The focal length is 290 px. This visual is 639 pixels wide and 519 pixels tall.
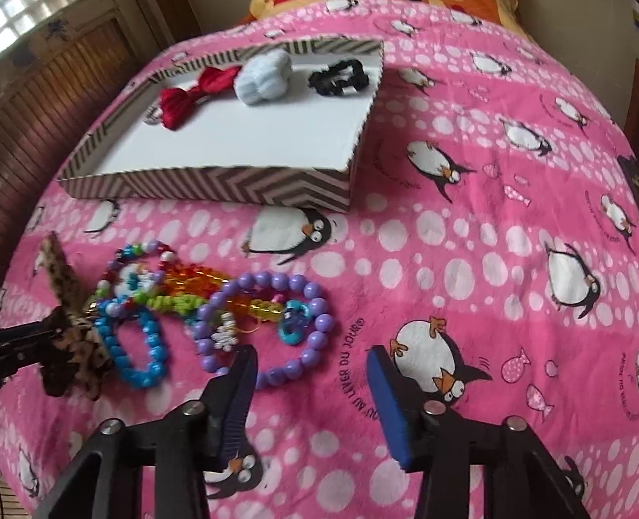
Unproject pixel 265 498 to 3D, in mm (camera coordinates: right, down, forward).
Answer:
(-24, 114, 100)

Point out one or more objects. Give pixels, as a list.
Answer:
- purple bead bracelet (276, 322)

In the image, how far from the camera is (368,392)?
12.2cm

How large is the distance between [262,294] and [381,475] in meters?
0.111

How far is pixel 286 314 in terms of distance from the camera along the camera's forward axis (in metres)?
0.137

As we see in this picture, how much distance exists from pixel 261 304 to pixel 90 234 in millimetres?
205

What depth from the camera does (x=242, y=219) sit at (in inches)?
7.18

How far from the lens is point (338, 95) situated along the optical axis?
238 millimetres

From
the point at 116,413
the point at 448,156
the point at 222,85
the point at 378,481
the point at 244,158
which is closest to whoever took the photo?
the point at 378,481

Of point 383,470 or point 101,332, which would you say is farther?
point 101,332

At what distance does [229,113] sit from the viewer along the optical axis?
0.831 feet

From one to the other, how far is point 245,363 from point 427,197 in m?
0.146

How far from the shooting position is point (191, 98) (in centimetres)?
26.5

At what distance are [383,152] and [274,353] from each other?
0.156 m

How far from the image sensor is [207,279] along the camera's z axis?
155mm

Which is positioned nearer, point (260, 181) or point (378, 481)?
point (378, 481)

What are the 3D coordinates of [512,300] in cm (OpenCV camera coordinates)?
(10.8, 2.1, 13.3)

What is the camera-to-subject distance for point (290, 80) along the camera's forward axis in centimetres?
26.9
